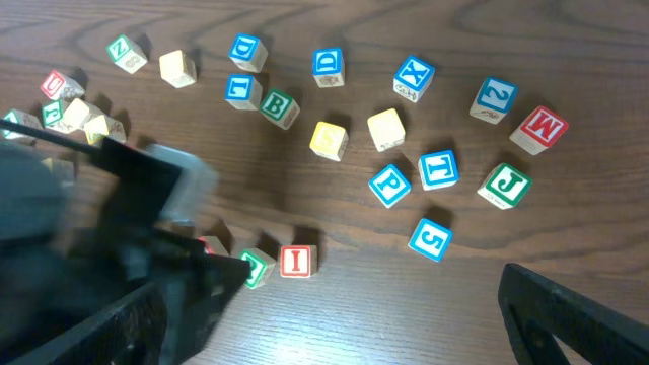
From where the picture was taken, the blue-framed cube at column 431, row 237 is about 30.0cm away.
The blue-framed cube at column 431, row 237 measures 3.1cm across.
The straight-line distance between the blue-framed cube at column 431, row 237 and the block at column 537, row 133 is 13.5cm.
